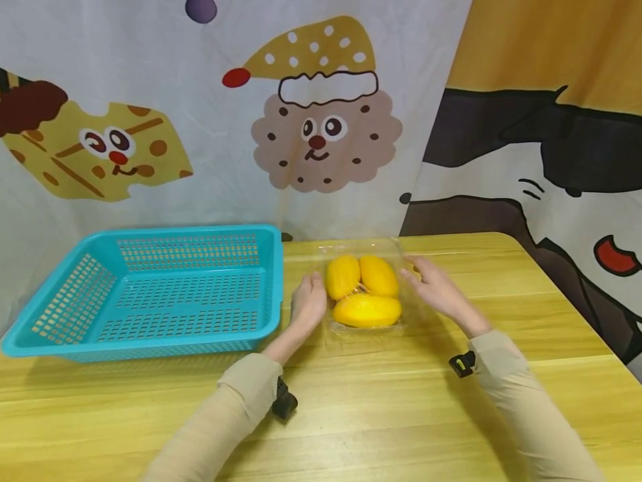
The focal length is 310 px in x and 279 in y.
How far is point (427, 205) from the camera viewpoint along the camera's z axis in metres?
0.683

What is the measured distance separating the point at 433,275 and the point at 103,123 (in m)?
0.560

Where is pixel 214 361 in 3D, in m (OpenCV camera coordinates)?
(-0.167, 0.207, 0.496)

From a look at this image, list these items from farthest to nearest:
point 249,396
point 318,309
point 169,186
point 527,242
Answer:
point 527,242 > point 169,186 > point 318,309 > point 249,396

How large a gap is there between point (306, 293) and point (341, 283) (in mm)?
109

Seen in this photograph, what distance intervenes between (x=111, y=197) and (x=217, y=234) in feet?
0.673

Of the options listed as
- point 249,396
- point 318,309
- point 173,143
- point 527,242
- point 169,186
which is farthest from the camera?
point 527,242

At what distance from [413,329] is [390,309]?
5.7 centimetres

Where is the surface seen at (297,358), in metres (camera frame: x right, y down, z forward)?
(-0.037, 0.207, 0.502)

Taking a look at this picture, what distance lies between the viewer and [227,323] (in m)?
0.546

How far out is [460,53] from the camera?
1.484ft

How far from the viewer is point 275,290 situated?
0.478m

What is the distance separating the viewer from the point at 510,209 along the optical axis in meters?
0.722

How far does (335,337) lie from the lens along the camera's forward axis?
1.736 ft

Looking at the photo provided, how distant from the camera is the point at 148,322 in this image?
1.783 ft

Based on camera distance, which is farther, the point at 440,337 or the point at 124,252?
the point at 124,252

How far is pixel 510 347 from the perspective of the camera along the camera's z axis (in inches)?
14.52

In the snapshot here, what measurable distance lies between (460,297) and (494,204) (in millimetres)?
397

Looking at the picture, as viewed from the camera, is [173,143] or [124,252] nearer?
[173,143]

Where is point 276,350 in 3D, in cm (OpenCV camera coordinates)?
(-5.8, 15.6, 40.5)

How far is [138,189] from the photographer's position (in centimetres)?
58.6

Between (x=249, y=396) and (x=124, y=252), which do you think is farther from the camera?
(x=124, y=252)

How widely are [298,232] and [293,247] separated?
1.51 inches
